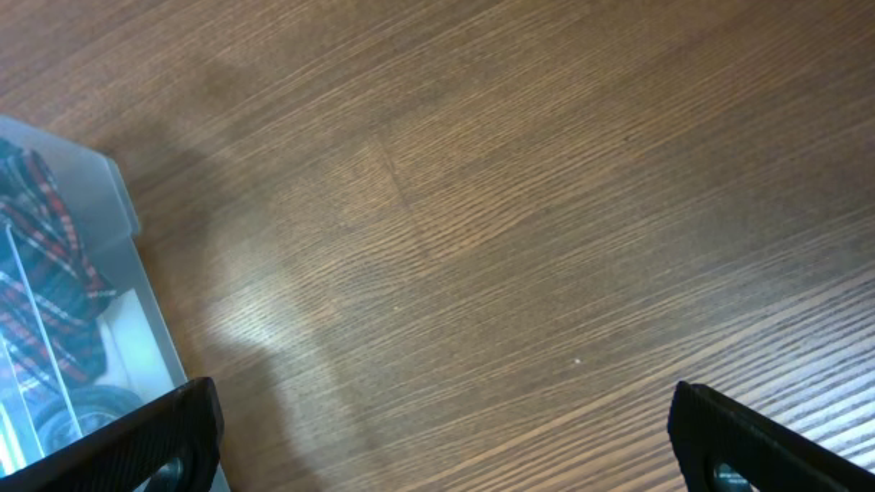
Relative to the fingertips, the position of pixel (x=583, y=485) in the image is lower.
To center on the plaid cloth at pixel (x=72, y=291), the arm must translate left.
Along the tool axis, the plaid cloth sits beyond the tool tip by 162 millimetres.
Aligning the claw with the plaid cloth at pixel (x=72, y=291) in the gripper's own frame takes 229 millimetres left and 75 millimetres down.
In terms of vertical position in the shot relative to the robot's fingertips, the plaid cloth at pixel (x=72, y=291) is further up.
